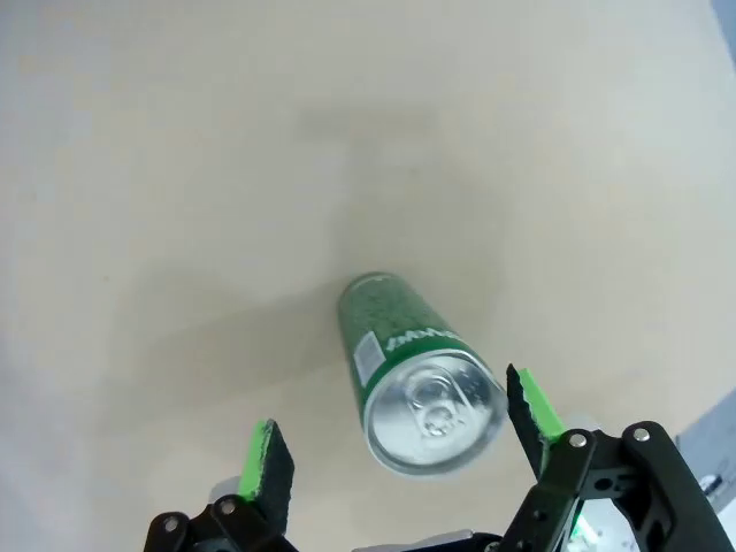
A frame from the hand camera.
**How big is the depth gap between the spot at pixel (x=657, y=324) and the spot at pixel (x=160, y=419)? No need to be exact.**
50 mm.

**So how much further back is the spot at pixel (x=196, y=85) than the can at pixel (x=405, y=346), then? No need to be exact.**
70 mm.

**Say the depth of the spot at pixel (x=537, y=68). No need to be exact.**
242 mm.

